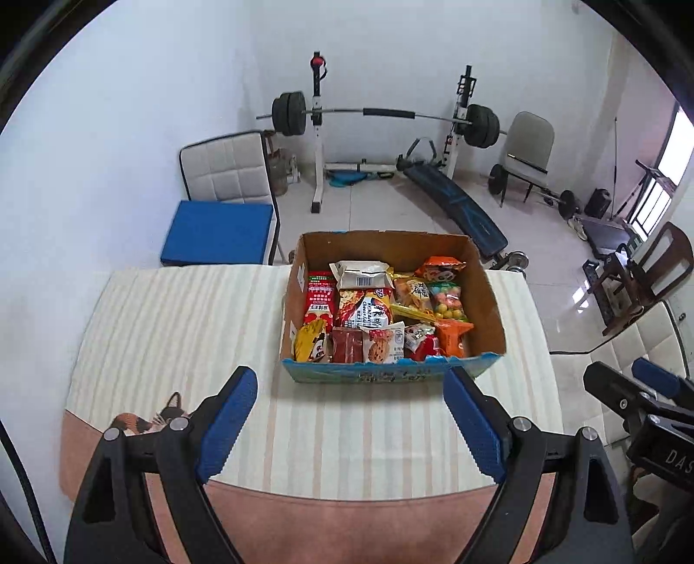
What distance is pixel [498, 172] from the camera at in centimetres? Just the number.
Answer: 183
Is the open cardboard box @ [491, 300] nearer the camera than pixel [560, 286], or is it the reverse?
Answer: open cardboard box @ [491, 300]
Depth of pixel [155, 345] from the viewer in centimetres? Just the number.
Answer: 48
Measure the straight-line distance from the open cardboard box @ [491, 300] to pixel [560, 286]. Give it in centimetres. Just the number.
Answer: 164
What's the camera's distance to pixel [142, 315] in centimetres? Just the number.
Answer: 52
